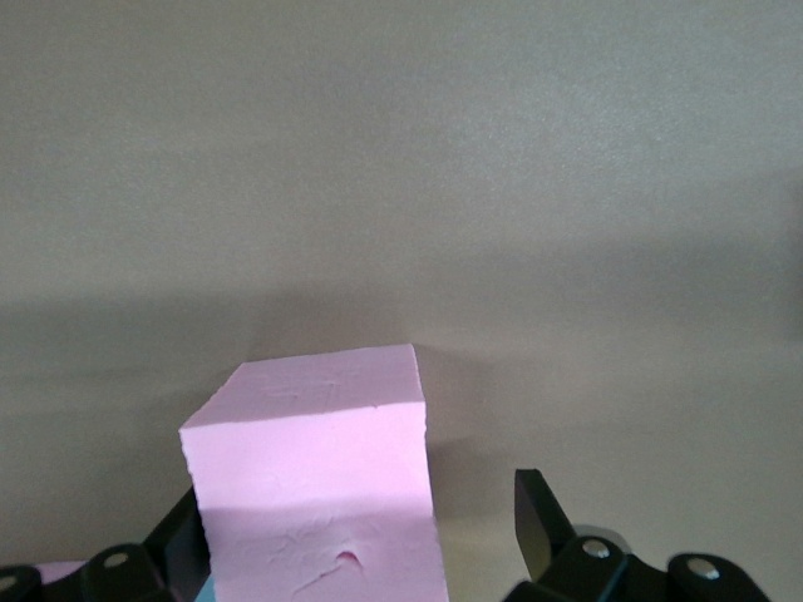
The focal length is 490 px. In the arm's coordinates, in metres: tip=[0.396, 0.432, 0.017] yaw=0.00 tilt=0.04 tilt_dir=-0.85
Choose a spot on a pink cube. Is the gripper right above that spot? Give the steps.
Pink cube: at (320, 484)
Spot straight below the gripper: (372, 479)
Error right in the image ~ -0.011 m
Error up in the image ~ 0.021 m
Image right, in the arm's axes = (cos(yaw), sin(yaw)) = (cos(0.00), sin(0.00)) = (1.000, 0.000)
Image up, in the arm's axes = (-sin(yaw), cos(yaw)) = (0.000, 1.000)
Move = error right * image right + error up * image up = -0.011 * (1.000, 0.000) + 0.021 * (0.000, 1.000) = (-0.011, 0.021) m
Goal = tip + move = (0.396, 0.432) + (-0.011, 0.021) = (0.385, 0.453) m
Distance to move = sqrt((-0.011)**2 + 0.021**2) = 0.024 m
Lined up (within 0.02 m)? 0.024 >= 0.02, so no
